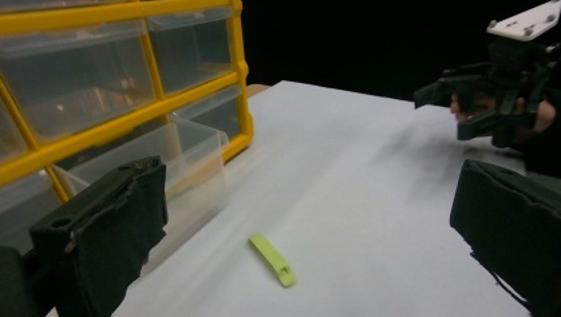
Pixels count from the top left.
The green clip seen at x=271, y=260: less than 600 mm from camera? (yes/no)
yes
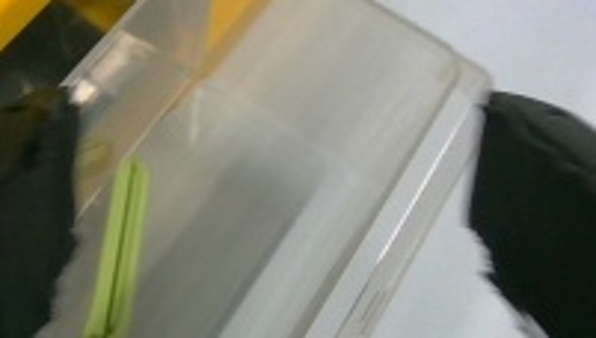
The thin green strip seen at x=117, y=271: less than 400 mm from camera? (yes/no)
yes
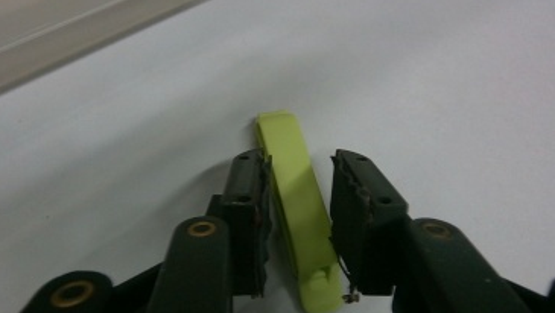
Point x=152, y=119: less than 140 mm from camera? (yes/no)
yes
